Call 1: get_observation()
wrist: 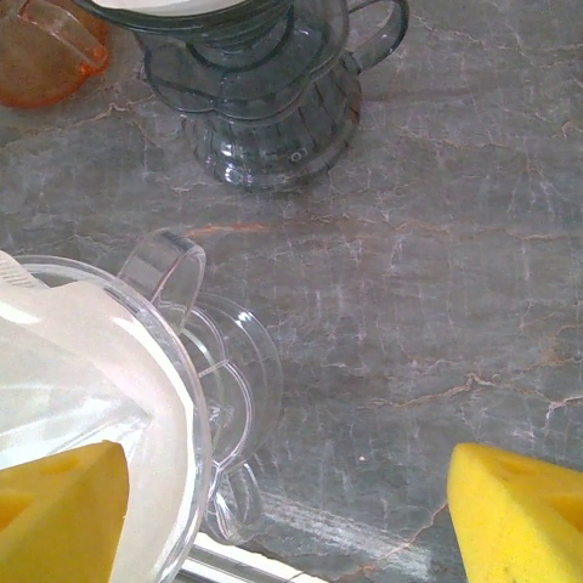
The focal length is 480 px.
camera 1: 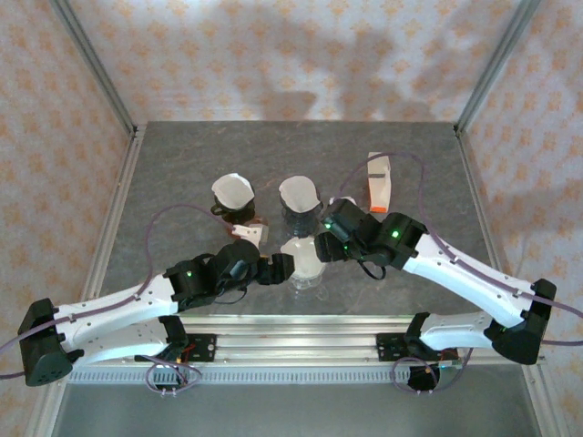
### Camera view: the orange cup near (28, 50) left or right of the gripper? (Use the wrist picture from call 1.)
Left

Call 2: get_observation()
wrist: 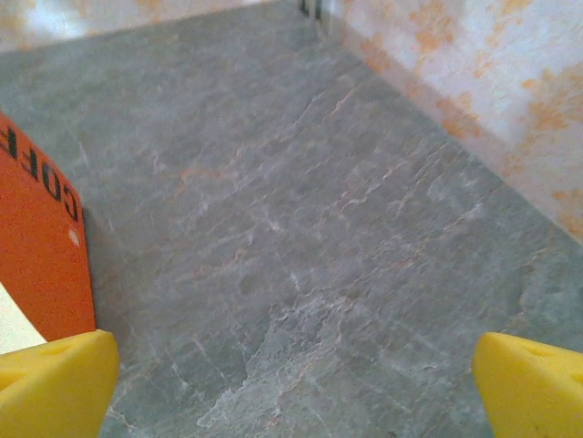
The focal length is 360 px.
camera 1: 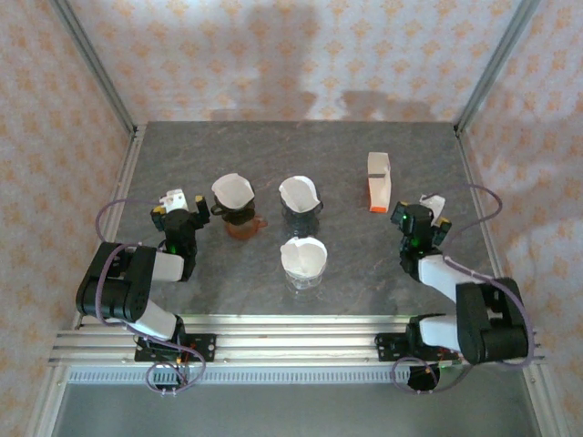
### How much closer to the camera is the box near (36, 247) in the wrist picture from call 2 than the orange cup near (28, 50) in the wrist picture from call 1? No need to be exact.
12 cm

